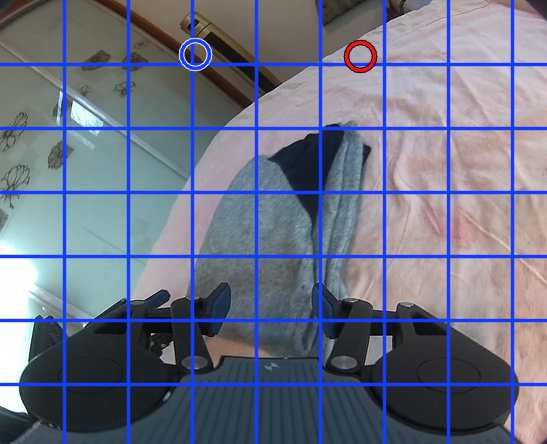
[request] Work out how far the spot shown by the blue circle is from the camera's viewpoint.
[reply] The spot shown by the blue circle sits about 127.9 cm away.
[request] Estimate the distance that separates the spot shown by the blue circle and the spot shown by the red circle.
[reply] ~133.6 cm
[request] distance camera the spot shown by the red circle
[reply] 39.6 cm from the camera.
